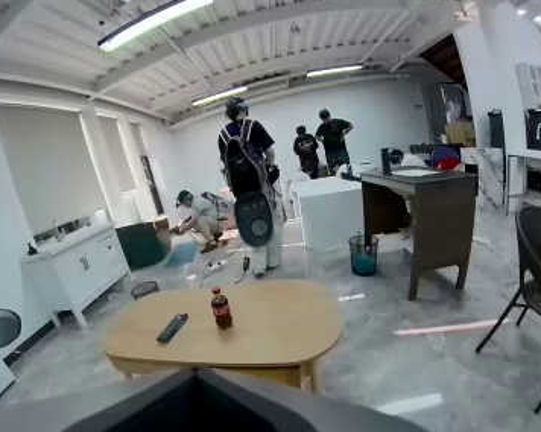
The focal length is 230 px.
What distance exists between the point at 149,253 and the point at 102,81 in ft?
8.993

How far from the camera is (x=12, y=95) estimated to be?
1.454 metres

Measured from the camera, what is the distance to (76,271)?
60.91 inches

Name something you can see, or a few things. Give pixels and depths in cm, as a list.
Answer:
- table (280, 324): 75.2 cm

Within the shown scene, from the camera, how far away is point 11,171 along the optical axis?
1444 millimetres

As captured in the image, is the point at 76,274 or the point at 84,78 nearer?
the point at 76,274

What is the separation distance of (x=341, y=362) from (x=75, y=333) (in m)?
2.135

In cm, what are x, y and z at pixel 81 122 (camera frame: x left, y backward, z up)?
(273.5, -270.1, 159.7)

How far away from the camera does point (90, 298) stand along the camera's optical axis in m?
1.633

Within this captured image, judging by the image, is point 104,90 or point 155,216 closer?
point 104,90

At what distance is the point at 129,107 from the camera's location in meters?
4.022

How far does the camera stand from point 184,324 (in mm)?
790

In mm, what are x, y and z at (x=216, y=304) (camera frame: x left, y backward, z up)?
(175, -727, -302)

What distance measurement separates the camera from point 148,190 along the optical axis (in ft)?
13.744

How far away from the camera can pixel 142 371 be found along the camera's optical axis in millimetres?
652

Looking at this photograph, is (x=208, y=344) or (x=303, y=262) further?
(x=303, y=262)

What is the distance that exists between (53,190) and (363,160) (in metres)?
6.168

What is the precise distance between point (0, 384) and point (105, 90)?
12.752ft
